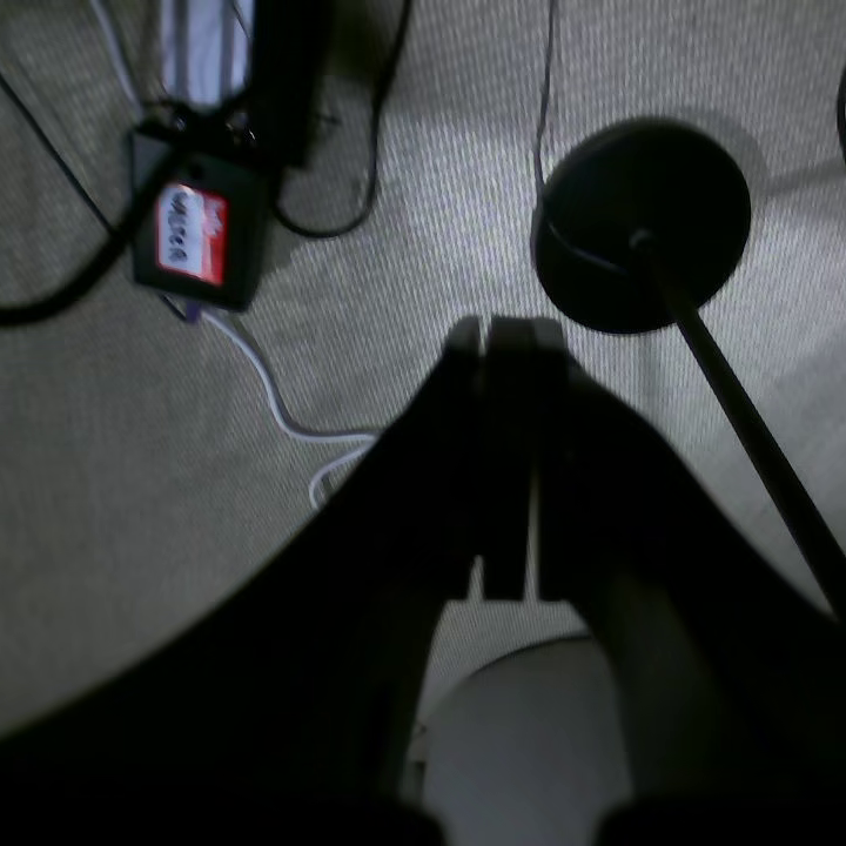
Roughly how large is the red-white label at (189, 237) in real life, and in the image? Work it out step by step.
Real span ≈ 7.3 cm
Endpoints: (188, 275), (192, 188)
Apparent span = √((192 − 188)² + (275 − 188)²) = 87 px
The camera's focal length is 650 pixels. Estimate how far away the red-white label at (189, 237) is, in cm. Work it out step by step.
Depth = focal length × real span ÷ apparent span = 650 × 7.3 ÷ 87 = 54.5 cm
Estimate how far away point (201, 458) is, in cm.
80.6
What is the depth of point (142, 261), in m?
0.542
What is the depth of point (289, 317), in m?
0.691
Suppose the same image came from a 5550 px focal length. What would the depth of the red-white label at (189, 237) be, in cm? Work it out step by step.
Depth = focal length × real span ÷ apparent span = 5550 × 7.3 ÷ 87 = 465.7 cm
